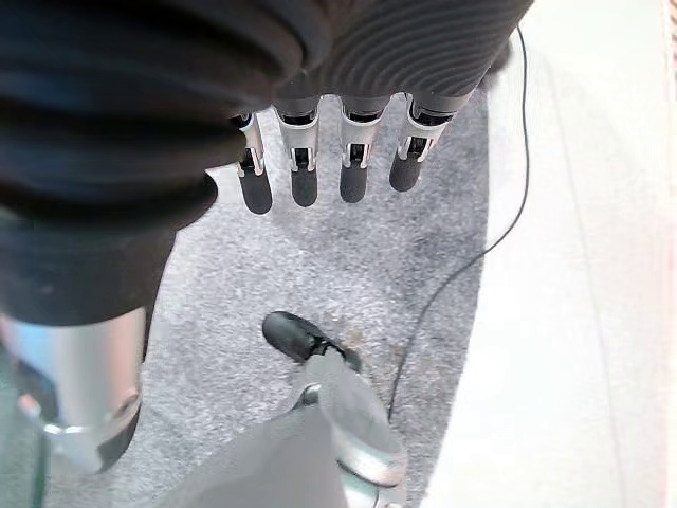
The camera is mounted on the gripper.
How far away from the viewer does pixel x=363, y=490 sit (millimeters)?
218
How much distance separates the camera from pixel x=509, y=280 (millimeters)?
671
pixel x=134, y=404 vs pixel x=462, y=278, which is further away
pixel x=462, y=278
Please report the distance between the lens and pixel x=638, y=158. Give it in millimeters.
749
